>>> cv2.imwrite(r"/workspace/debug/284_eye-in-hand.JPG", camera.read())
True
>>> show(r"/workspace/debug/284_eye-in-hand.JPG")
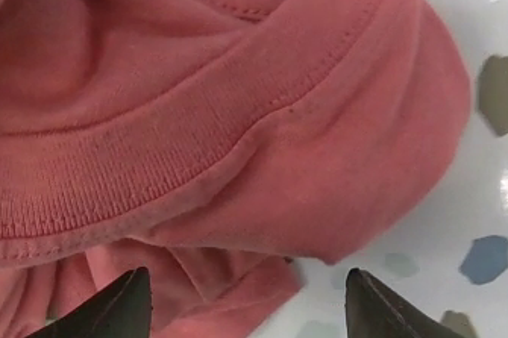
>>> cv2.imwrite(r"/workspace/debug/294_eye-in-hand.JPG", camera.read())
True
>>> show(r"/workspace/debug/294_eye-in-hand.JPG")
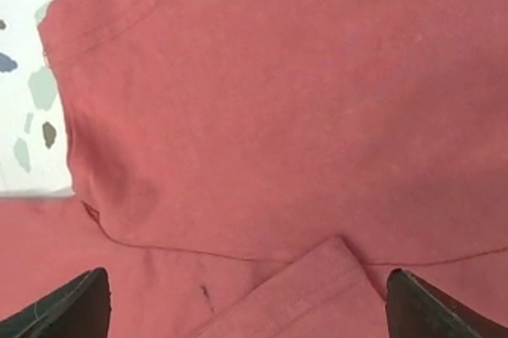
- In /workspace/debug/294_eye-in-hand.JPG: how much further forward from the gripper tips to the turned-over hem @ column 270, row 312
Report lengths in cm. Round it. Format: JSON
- {"answer_cm": 5}
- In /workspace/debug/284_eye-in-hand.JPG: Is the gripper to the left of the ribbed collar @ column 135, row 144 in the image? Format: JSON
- {"answer": false}
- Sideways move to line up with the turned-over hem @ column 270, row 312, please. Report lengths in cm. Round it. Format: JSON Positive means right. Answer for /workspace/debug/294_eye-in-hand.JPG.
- {"right_cm": 1}
